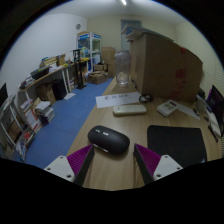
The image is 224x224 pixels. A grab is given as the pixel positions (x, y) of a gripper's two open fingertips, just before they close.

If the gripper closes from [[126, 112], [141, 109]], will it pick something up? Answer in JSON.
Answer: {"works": false, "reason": "too_narrow"}

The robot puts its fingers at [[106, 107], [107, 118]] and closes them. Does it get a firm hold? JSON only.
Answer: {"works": false, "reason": "misses"}

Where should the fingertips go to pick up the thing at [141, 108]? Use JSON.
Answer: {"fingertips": [[129, 104], [138, 118]]}

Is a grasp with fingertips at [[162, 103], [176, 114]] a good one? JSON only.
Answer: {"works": true}

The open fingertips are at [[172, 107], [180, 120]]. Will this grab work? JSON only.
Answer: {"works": false, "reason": "finger_hits_object"}

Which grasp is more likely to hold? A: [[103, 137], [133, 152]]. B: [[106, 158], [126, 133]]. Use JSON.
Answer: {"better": "B", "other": "finger_hits_object"}

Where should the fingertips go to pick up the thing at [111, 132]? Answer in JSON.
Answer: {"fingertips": [[94, 153], [115, 128]]}

